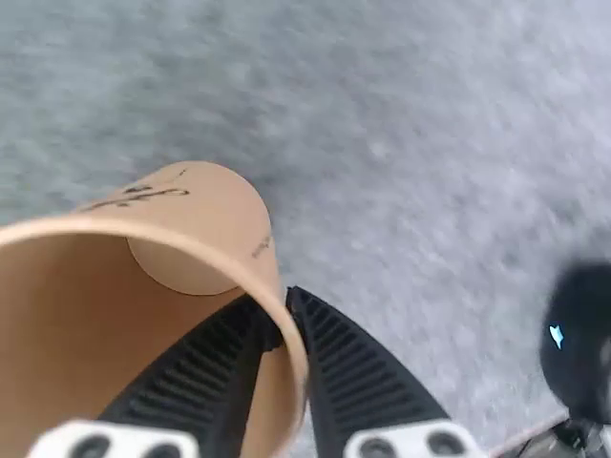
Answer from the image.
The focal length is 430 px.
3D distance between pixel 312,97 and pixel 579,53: 120 mm
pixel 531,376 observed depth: 221 mm
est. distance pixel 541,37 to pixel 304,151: 113 mm
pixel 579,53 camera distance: 188 mm
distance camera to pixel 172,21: 156 mm
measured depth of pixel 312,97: 170 mm
